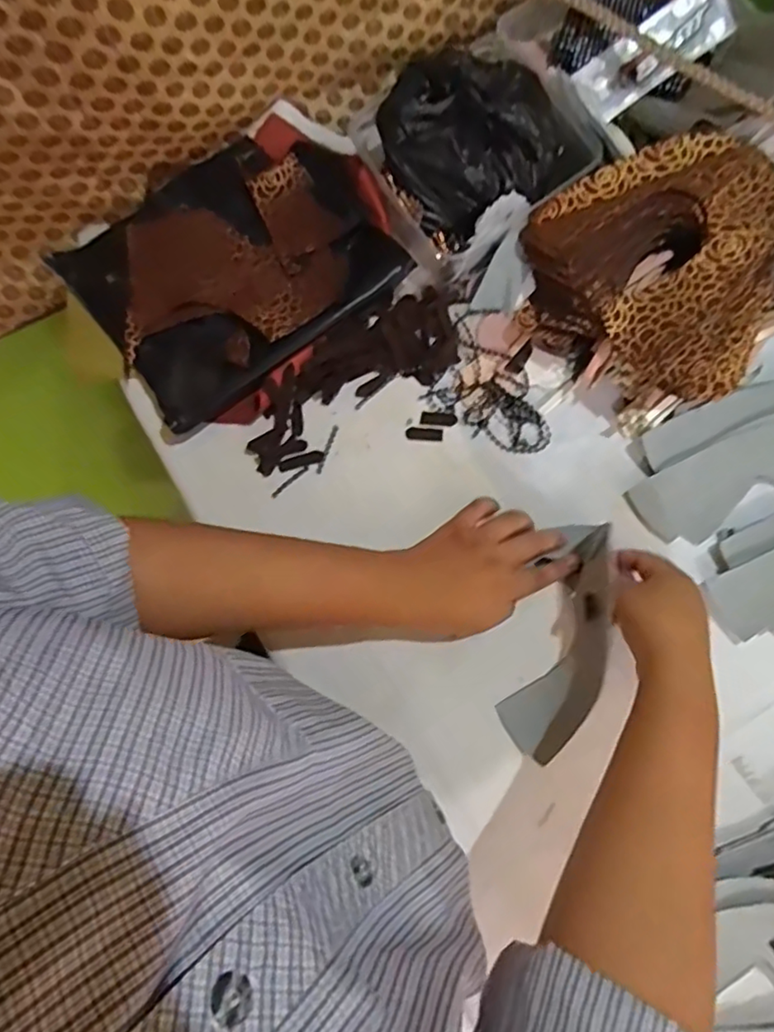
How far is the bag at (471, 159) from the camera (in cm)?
48.8
